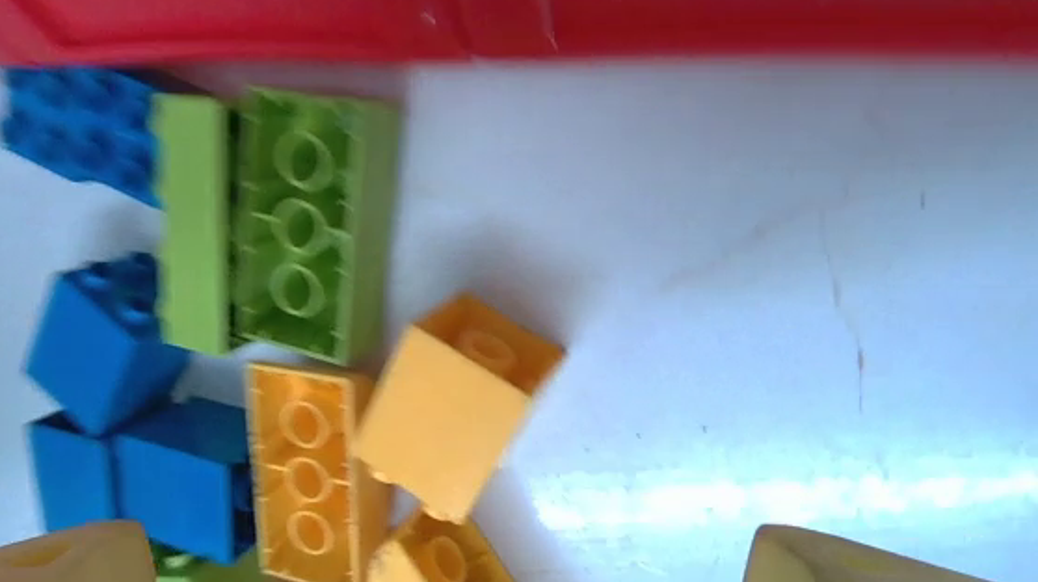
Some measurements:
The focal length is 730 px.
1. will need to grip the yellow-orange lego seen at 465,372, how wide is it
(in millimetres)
Roughly 31 mm
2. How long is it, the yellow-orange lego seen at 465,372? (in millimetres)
Roughly 47 mm
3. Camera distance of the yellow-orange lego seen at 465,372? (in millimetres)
Roughly 157 mm
